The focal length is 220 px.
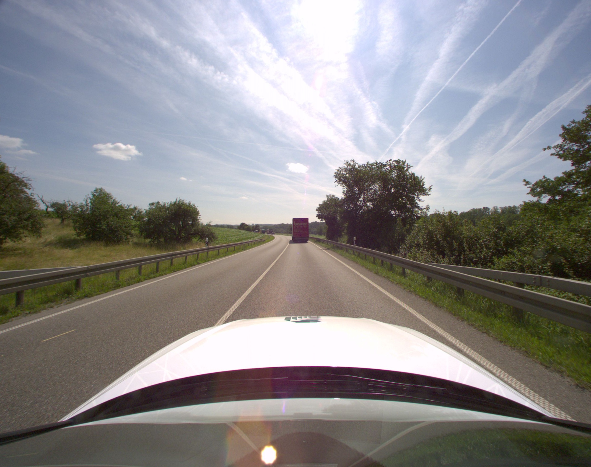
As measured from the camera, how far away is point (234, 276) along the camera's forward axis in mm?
8093

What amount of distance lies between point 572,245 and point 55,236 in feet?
141

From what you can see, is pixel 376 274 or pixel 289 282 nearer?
pixel 289 282

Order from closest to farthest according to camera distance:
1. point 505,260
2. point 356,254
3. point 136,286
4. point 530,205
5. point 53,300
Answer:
point 53,300 → point 136,286 → point 505,260 → point 356,254 → point 530,205

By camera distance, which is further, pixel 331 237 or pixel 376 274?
pixel 331 237

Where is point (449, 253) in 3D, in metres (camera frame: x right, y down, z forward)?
(6.72, 0.93, 9.92)

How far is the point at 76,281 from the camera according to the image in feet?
20.6

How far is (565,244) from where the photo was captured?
6.72 meters

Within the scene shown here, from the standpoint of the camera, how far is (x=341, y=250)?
17016mm

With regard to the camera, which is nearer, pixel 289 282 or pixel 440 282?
pixel 440 282

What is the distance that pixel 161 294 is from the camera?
224 inches

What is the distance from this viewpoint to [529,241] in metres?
8.02

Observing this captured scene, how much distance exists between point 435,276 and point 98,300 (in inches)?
325

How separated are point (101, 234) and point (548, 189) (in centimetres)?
4935

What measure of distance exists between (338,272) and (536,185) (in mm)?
27357

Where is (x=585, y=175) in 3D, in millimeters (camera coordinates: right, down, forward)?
(27536, -5410, 21326)

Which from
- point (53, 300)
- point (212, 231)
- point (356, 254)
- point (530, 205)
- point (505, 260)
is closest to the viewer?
point (53, 300)

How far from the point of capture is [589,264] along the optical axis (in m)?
5.76

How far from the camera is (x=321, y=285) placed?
21.1ft

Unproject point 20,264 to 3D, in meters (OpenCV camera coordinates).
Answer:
(-19.42, 2.24, 15.38)

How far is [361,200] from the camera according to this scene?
24311 millimetres

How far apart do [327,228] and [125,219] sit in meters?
31.2

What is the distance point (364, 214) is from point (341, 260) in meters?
11.9
